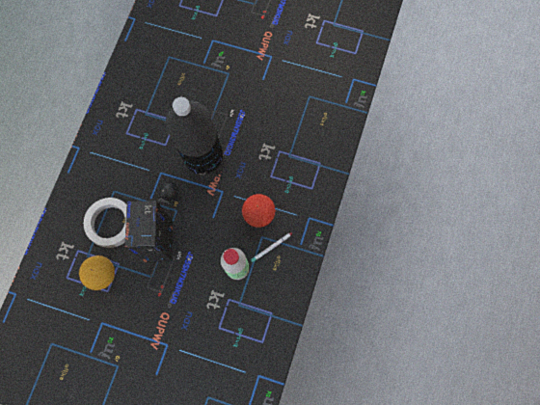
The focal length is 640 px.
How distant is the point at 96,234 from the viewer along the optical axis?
1.416 meters

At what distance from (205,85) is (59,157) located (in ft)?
3.060

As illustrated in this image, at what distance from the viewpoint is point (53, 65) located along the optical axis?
91.60 inches

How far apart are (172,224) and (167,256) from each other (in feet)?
0.292

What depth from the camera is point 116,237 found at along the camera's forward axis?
54.82 inches

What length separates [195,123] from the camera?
119.4cm

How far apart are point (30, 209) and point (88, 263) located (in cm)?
95.3

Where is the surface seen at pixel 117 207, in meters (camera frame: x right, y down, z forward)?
(-0.340, 0.012, 1.432)

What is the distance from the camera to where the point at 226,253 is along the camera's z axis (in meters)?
1.258

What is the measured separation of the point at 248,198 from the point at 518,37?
1416 mm

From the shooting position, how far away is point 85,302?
138.2 cm

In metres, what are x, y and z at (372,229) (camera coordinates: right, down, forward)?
(0.338, 0.091, 2.106)

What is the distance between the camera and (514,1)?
230.8cm

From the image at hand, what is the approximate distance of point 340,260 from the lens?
2.084m

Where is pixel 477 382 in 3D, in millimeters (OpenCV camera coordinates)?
(638, 552, 1962)

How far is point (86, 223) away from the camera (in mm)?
1405

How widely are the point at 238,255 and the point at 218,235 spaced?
157mm

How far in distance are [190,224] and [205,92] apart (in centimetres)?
31.9
